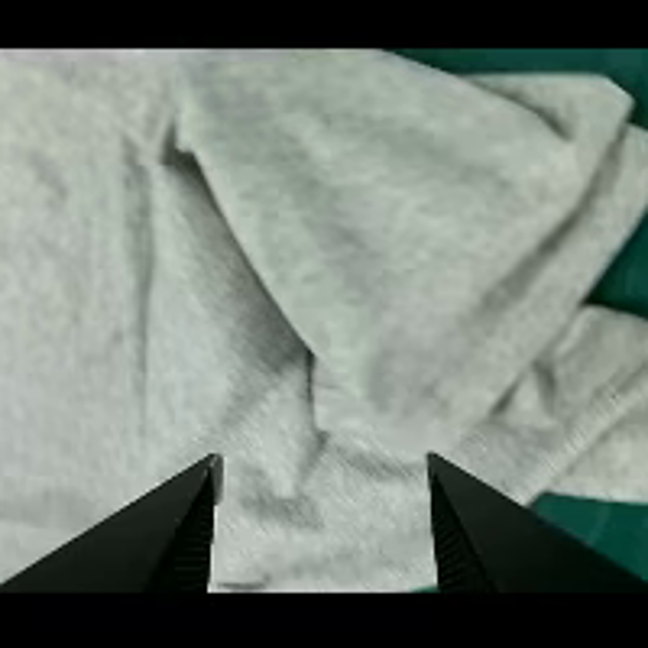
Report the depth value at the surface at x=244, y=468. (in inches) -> Its depth is about 13.3 inches.
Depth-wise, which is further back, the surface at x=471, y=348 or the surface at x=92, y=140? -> It's the surface at x=92, y=140.
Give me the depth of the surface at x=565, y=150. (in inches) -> Estimated at 11.1 inches.
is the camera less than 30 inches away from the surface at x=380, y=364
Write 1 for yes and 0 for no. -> 1
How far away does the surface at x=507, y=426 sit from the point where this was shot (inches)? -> Around 11.8 inches.
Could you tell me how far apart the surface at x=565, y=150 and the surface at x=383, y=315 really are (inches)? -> Somewhere around 3.6 inches.
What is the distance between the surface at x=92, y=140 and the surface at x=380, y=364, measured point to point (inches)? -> Just about 6.9 inches.
